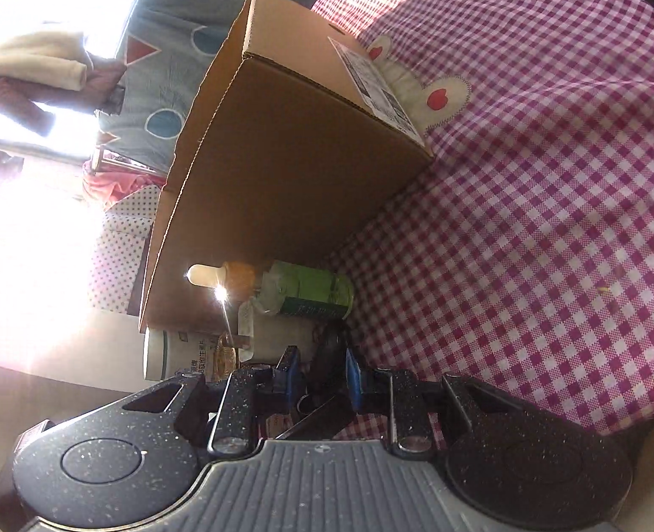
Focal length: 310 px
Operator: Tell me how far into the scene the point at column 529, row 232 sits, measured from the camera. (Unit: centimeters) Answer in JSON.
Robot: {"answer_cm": 10.4}
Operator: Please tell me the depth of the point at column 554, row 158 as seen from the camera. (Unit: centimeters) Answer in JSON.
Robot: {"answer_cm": 9.9}
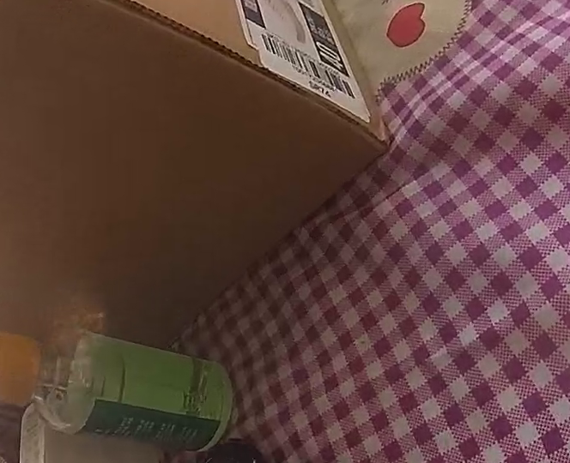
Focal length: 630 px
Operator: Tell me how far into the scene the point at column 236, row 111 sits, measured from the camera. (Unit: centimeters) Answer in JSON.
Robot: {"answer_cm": 15.1}
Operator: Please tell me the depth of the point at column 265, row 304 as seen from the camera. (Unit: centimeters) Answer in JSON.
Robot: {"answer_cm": 19.3}
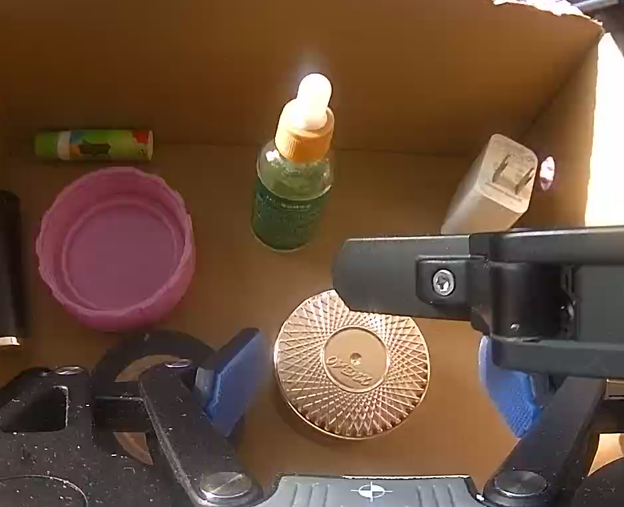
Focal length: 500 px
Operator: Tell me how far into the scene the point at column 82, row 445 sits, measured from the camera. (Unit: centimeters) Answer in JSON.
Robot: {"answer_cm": 7.0}
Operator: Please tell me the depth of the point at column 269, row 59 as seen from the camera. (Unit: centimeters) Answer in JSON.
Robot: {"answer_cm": 20.5}
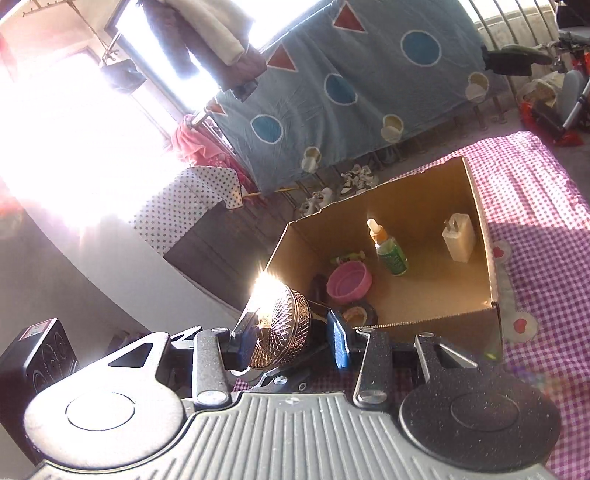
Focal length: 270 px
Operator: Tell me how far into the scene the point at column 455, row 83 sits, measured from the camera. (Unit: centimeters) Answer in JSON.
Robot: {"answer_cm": 100.4}
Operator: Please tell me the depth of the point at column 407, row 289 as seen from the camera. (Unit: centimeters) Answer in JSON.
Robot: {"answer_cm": 32.9}
